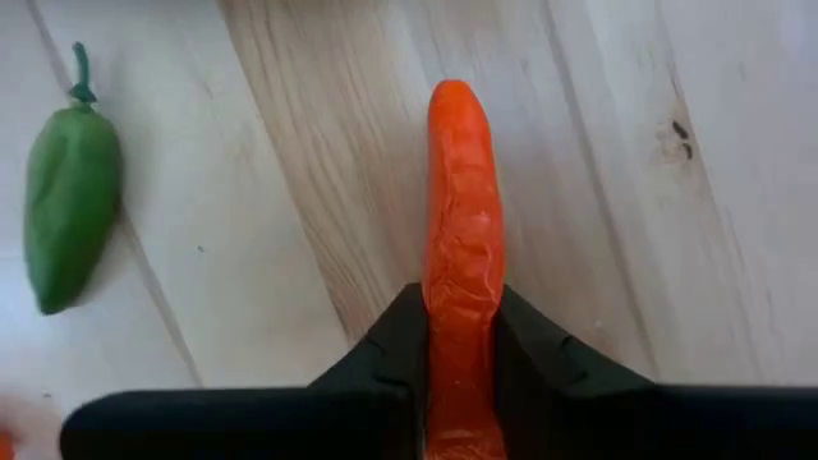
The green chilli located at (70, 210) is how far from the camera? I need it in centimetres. I'd say 10.2 cm.
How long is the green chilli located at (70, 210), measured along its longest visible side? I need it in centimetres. It's about 6.9 cm long.
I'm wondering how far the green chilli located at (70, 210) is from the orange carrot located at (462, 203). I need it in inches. I'd say 3.8 in.
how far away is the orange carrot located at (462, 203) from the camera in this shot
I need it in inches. The orange carrot located at (462, 203) sits about 3.4 in away.
